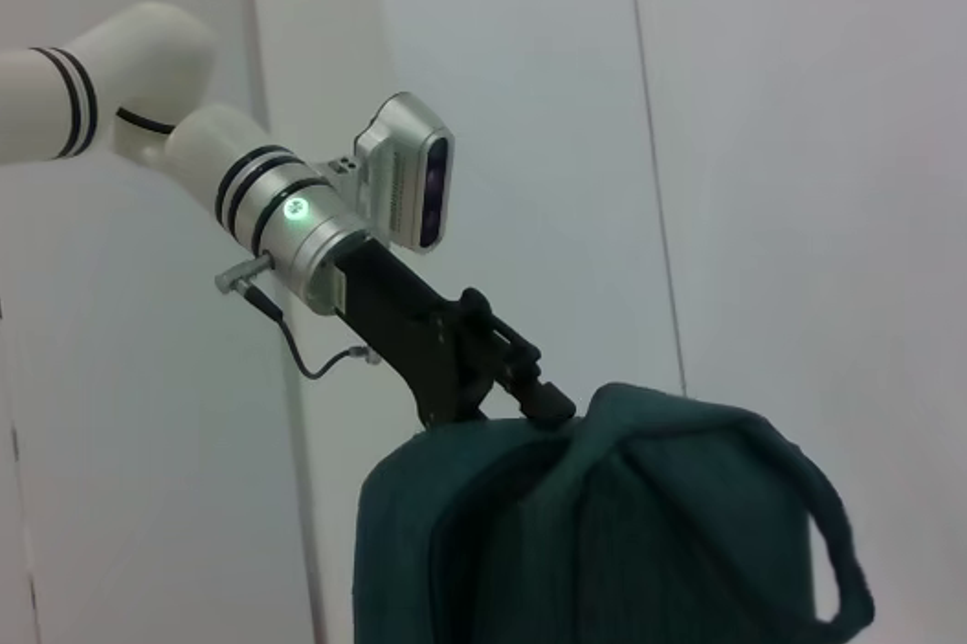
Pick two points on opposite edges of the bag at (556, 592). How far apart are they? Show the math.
Actual size ≈ 22.2 cm
Edge pixels: (355, 592), (868, 592)
Size in pixels = 868 − 355 = 513 px
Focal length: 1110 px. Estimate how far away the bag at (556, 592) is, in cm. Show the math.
Depth = focal length × actual size / size in pixels = 1110 × 22.2 / 513 = 48.0 cm
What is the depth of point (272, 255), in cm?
58.7
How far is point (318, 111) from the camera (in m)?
1.35
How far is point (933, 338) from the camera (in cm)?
64.1
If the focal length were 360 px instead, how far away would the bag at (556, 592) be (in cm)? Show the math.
Depth = focal length × actual size / size in pixels = 360 × 22.2 / 513 = 15.6 cm
